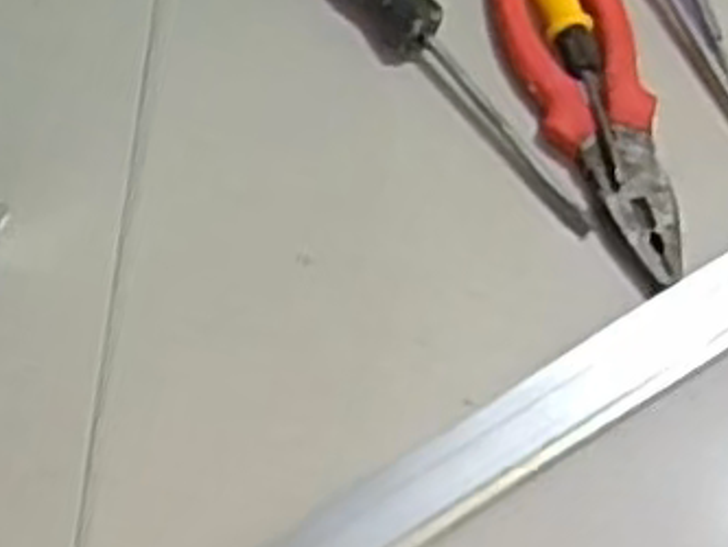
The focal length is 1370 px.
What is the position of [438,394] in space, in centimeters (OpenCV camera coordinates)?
(2.9, 4.8, 53.7)

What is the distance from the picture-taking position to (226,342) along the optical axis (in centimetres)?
54.7

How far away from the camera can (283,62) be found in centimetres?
59.8

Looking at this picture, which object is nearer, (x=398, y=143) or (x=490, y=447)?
(x=490, y=447)

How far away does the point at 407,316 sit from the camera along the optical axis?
0.55 metres

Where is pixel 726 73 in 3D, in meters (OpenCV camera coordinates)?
(0.154, -0.085, 0.587)

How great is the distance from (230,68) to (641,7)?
0.18m

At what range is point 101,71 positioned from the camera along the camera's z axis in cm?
59.9

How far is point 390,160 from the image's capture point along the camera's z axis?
577 mm

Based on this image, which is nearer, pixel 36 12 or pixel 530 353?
pixel 530 353

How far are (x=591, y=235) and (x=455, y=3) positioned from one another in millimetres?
122

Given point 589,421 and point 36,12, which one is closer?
point 589,421

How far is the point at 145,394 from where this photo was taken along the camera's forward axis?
1.758 ft

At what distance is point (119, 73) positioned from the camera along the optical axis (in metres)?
0.60

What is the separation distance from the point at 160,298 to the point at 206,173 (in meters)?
0.06

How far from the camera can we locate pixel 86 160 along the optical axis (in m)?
0.58

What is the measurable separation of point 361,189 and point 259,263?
54 millimetres

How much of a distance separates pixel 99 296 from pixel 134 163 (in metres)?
0.06

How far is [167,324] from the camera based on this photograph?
550mm

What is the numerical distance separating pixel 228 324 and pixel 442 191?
105mm

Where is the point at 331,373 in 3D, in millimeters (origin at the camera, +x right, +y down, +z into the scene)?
(-13, 40, 543)
